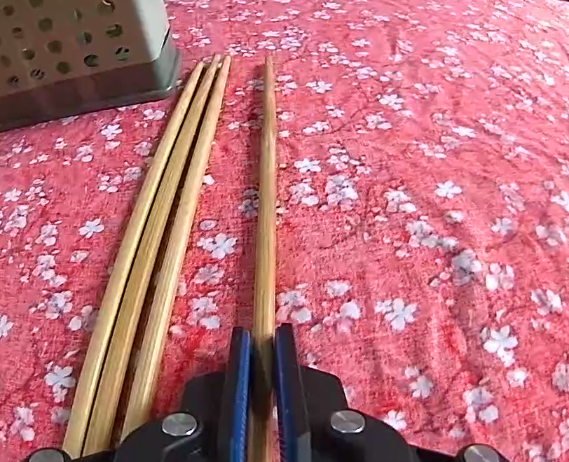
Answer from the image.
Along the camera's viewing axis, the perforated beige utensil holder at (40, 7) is 0.168 m out.
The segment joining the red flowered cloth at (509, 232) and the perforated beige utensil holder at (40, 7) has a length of 0.234 m.
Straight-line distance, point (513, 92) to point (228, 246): 0.179 m.
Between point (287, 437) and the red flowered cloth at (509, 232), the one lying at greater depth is the red flowered cloth at (509, 232).
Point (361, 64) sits 0.228 m from the camera.
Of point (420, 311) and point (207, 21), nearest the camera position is point (420, 311).
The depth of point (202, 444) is 0.070 m.
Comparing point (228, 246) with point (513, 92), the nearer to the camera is point (228, 246).
